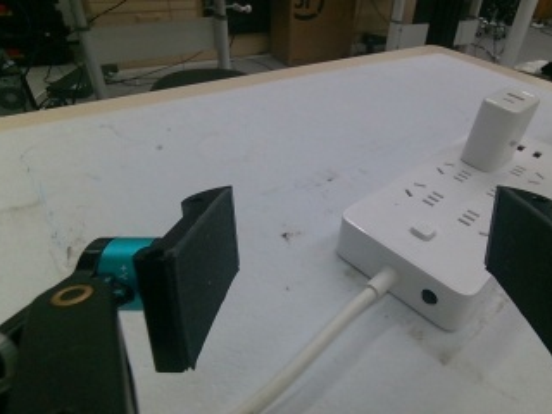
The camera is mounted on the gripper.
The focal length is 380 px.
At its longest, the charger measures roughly 6.4 cm.
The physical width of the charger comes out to 3.6 cm.
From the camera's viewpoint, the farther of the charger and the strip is the charger.
